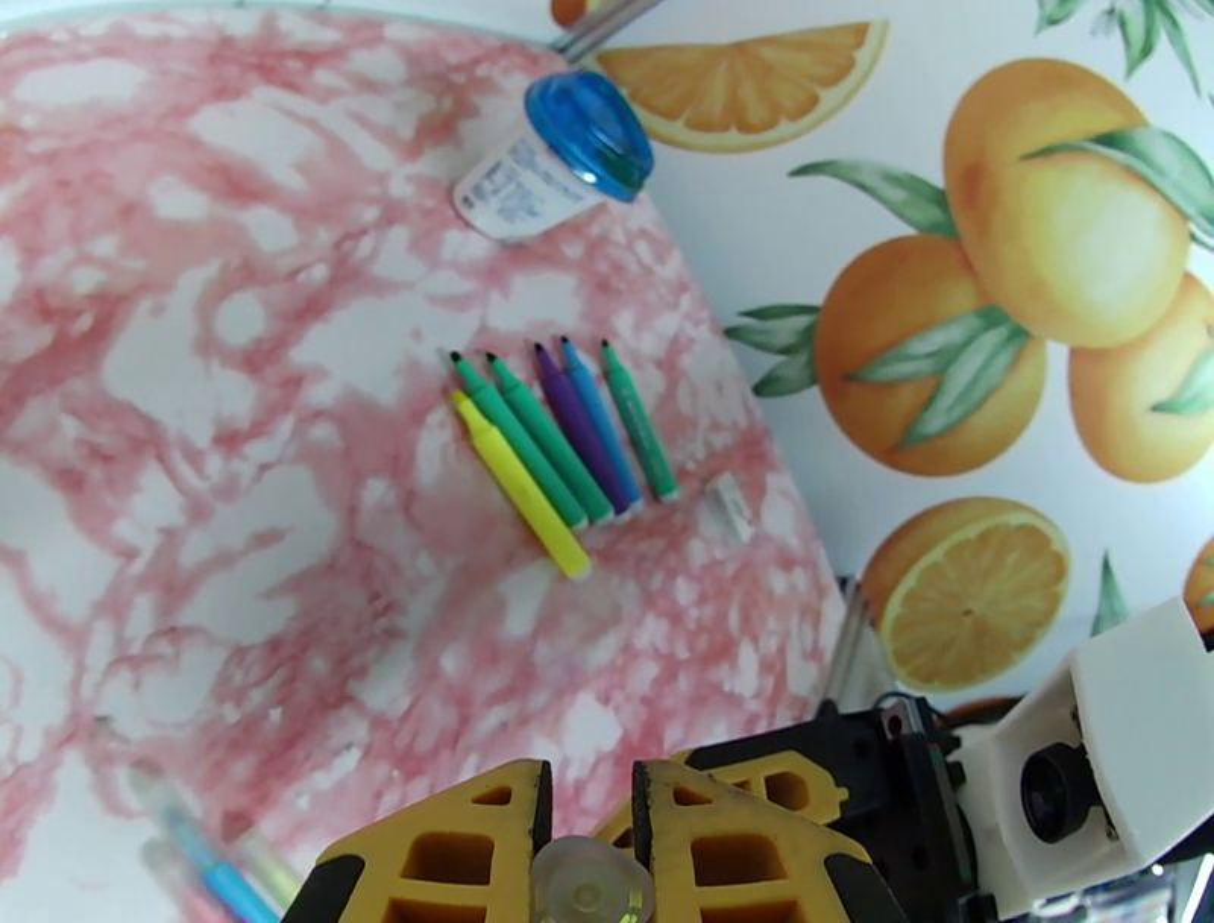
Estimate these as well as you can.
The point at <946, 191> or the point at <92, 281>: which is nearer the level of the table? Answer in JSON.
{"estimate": "point at <92, 281>"}

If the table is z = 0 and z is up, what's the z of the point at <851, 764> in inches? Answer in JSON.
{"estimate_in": 7.7}

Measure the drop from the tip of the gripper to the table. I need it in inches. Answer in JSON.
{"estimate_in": 7.2}

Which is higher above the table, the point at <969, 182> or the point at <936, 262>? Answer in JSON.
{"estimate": "point at <969, 182>"}

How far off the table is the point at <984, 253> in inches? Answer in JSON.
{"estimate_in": 11.3}

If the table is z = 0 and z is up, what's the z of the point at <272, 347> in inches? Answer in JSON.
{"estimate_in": 0.0}

